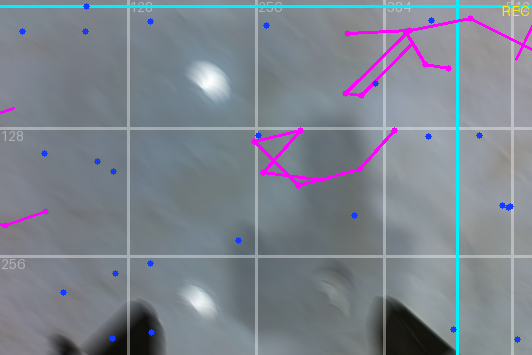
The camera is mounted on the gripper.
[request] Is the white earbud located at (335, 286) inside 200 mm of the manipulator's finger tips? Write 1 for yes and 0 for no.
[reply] 1
